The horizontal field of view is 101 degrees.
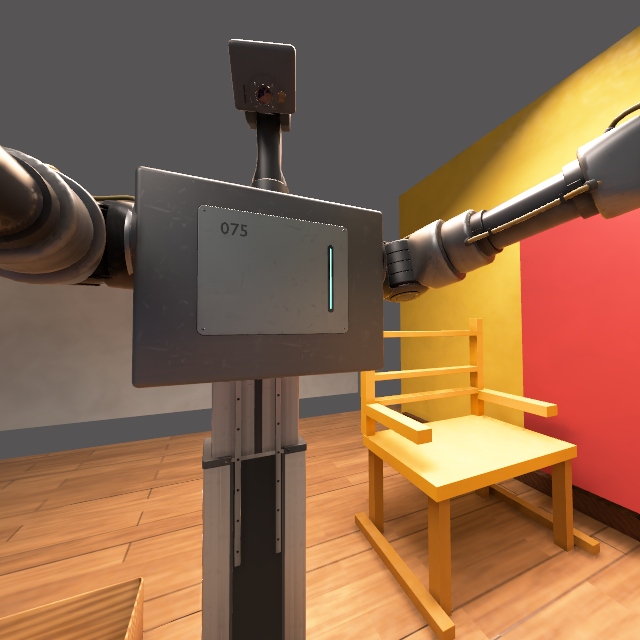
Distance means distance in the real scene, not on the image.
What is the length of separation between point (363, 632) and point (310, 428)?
205.1cm

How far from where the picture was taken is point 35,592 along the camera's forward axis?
1.163 meters

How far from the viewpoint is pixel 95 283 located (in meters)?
0.344

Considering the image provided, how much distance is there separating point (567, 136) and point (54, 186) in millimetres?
2705

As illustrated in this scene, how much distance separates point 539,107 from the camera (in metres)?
1.943

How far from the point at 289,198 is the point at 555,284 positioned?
1.920 metres

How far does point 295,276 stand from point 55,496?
2.631 meters

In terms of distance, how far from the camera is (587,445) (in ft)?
4.811

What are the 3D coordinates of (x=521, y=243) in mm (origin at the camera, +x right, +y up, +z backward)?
(1364, 518, -1790)

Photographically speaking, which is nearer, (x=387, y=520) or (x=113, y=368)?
(x=387, y=520)

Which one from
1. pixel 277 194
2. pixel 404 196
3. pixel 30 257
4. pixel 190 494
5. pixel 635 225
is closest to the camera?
pixel 30 257

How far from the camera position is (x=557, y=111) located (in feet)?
6.038

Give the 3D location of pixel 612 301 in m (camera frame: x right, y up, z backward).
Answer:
(1.525, 0.096, -1.379)

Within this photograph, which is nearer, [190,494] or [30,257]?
[30,257]

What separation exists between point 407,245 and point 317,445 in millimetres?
2525

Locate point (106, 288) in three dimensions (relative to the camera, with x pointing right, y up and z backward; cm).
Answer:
(-273.7, 40.4, -339.0)

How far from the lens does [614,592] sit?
115.5 cm

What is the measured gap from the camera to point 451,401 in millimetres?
2641

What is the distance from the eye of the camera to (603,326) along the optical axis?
4.625 feet

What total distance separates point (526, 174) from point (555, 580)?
8.179ft

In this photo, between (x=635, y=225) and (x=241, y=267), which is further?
(x=635, y=225)

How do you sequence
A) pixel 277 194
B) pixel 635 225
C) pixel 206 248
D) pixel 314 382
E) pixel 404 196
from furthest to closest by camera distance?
pixel 314 382 → pixel 404 196 → pixel 635 225 → pixel 277 194 → pixel 206 248

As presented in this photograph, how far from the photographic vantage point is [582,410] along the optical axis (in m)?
1.487
